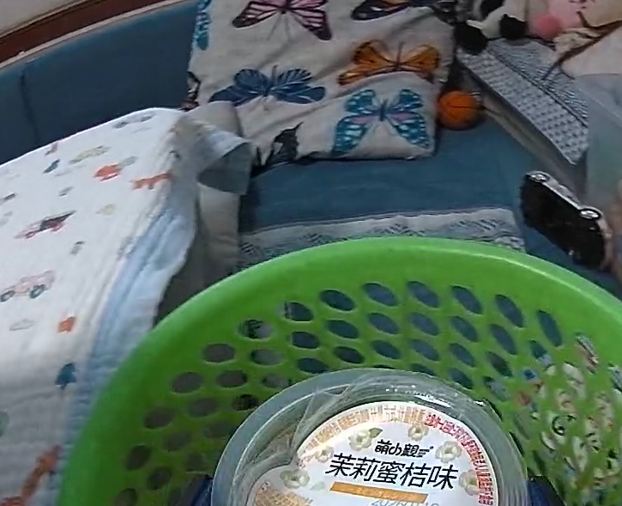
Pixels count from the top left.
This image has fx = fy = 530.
1. Determine whether the point at (x=253, y=296) is located at a distance greater than 200 mm from the camera.
Yep.
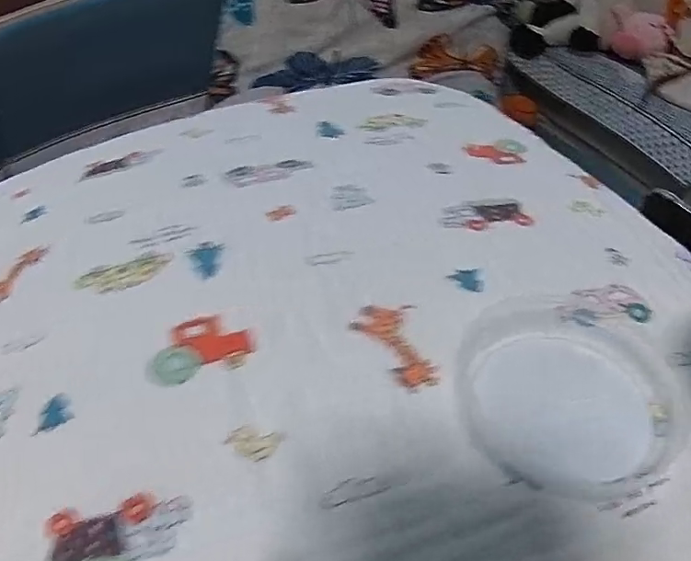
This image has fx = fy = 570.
2. Determine whether the point at (x=223, y=505) is located at a distance greater than 300 mm from the camera.
Nope.
